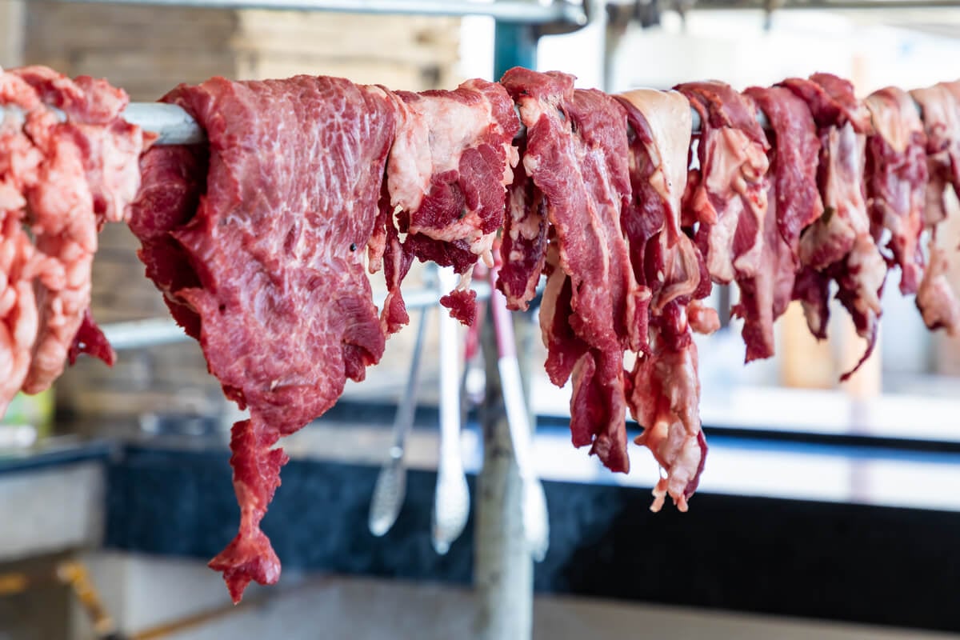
Kindly provide the distance between the thin sliced meat at (269,264) and the metal tongs at (518,426). Roughly is fine. Spell it out.
seventy-three centimetres
Tell me which of the metal tongs at (518,426) and the thin sliced meat at (269,264) sits nearer to the lens.
the thin sliced meat
I need to know: is the point at (537,240) over 300 centimetres from the camera? Reply YES or NO.
NO
Is the point at (547,86) more remote from the camera than the point at (852,256)? Reply YES or NO.
NO
Need depth of the point at (317,400) from the camera. Roughly is fine. Spell it out.
one hundred twenty-three centimetres
How far apart, point to point, are the point at (317,400) and the point at (547,86)? Roughly is fine. Spell it out.
thirty-four centimetres
The point at (852,256) to the point at (537,240), how far? Roughly is fine. Spell it out.
thirty-seven centimetres
